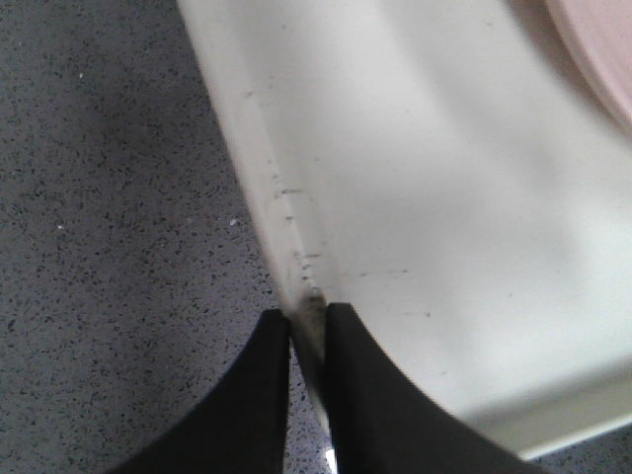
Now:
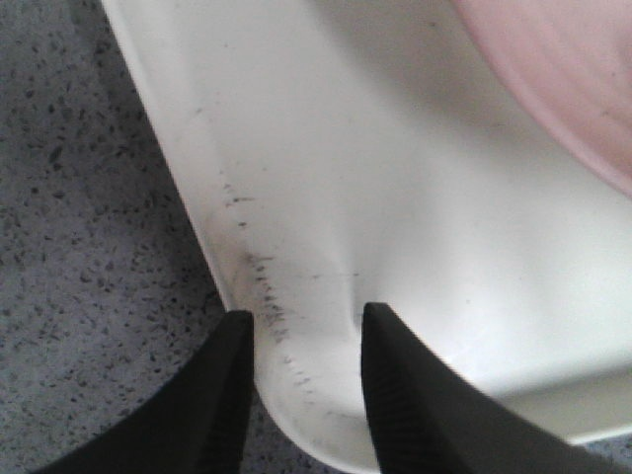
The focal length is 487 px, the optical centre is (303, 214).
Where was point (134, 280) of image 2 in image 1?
[51, 390]
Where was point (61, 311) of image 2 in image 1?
[7, 414]
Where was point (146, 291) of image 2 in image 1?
[58, 396]
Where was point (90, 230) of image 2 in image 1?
[27, 363]
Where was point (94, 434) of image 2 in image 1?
on the gripper
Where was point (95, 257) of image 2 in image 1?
[29, 379]
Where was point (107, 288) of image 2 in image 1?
[35, 397]
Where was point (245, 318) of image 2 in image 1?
on the gripper
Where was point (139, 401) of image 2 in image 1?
on the gripper
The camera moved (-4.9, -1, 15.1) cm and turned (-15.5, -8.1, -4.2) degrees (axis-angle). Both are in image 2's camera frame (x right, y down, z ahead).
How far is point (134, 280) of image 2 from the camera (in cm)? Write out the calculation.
Match in image 1: (51, 390)
Lens distortion: small
Corrected for the turn = (51, 390) rotated by (15.5, 8.1, 4.2) degrees = (137, 231)
Disparity in y = 231 - 280 = -49 px
Pixels from centre = 231 - 214 = 17 px
Depth = (focal length * move down - pixels from centre * move ahead) / disparity = (487 * (-1) - 17 * 15.1) / (-49) = (-487 - 256.7) / (-49) = -743.7 / (-49) = 15.2 cm
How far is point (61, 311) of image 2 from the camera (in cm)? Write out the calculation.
Match in image 1: (7, 414)
Lens distortion: small
Corrected for the turn = (7, 414) rotated by (15.5, 8.1, 4.2) degrees = (102, 247)
Disparity in y = 247 - 311 = -64 px
Pixels from centre = 247 - 214 = 33 px
Depth = (focal length * move down - pixels from centre * move ahead) / disparity = (487 * (-1) - 33 * 15.1) / (-64) = (-487 - 498.3) / (-64) = -985.3 / (-64) = 15.4 cm
